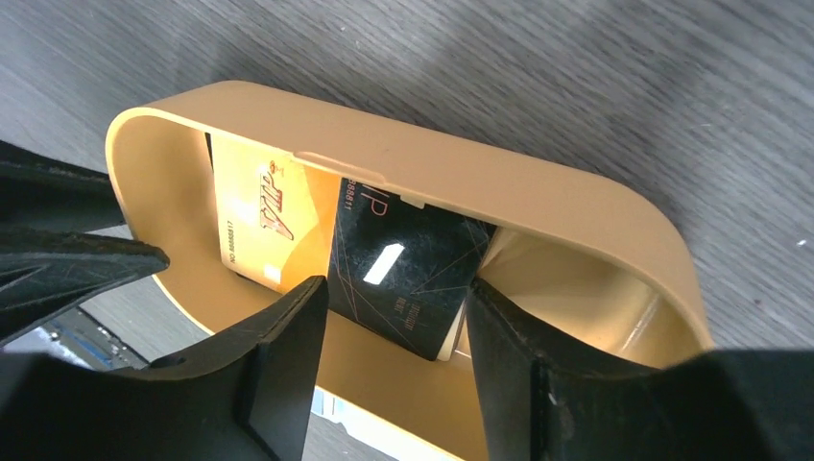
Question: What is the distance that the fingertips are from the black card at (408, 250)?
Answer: 17 millimeters

